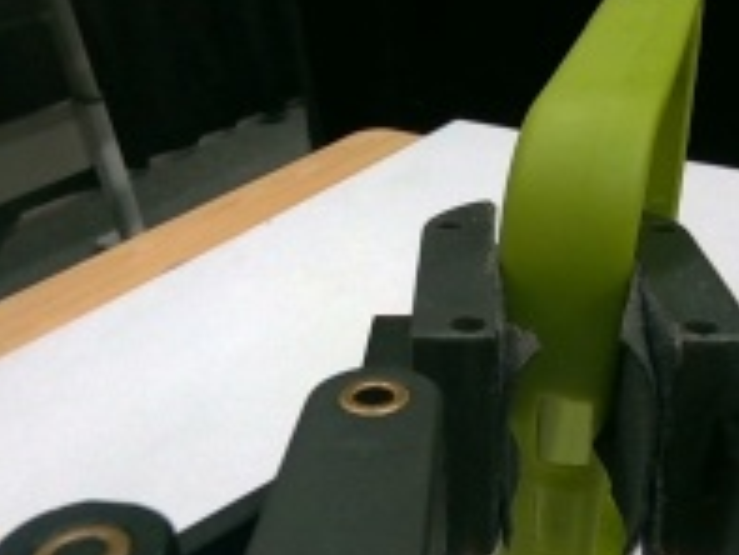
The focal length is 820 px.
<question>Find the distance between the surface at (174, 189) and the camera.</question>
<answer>roughly 2325 millimetres</answer>
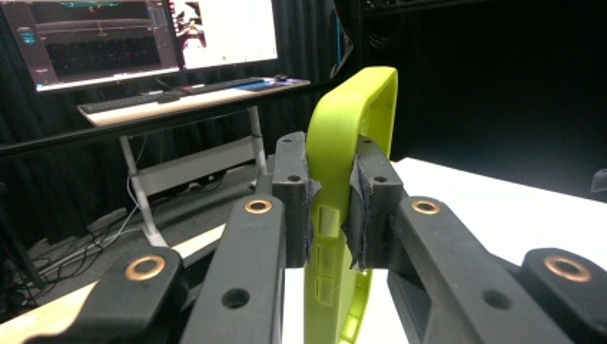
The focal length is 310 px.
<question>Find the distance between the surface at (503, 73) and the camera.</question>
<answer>roughly 1100 millimetres</answer>
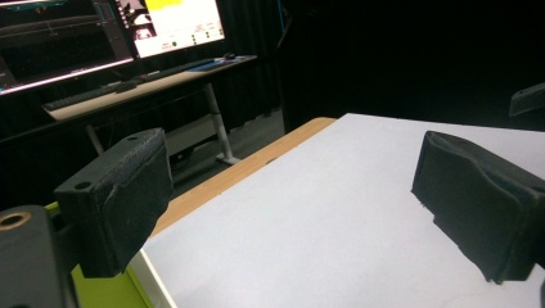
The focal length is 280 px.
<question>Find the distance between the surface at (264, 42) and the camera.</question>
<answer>roughly 2549 millimetres</answer>
